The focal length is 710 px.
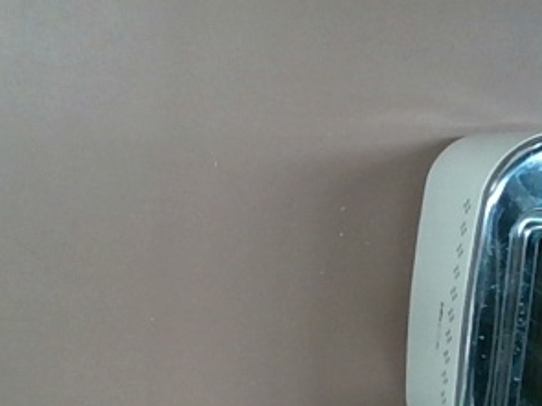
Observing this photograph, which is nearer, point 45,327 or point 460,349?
point 460,349

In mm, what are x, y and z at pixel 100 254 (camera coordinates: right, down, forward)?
(-135, 41, 565)

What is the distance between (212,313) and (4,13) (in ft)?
0.898

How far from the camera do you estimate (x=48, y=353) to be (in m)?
0.571

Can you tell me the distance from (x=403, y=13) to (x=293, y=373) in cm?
29.4

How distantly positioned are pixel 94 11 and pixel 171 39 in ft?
0.197

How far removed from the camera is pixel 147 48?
1.818ft

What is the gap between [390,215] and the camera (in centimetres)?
56.2

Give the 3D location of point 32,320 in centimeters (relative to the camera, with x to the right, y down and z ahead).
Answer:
(-19.2, 9.5, 56.9)

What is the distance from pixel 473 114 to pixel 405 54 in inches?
2.77

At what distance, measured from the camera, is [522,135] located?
1.394ft

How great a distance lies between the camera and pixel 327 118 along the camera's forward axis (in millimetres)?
557

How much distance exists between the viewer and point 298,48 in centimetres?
55.3

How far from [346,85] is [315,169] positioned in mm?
68

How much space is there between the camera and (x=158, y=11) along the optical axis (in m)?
0.552

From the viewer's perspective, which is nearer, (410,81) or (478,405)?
(478,405)

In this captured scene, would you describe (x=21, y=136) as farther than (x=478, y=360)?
Yes

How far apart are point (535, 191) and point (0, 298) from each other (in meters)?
0.412

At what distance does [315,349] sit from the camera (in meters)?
0.570

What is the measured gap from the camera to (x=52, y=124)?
1.832 feet

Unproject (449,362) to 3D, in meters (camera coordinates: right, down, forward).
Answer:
(0.108, 0.097, 0.419)
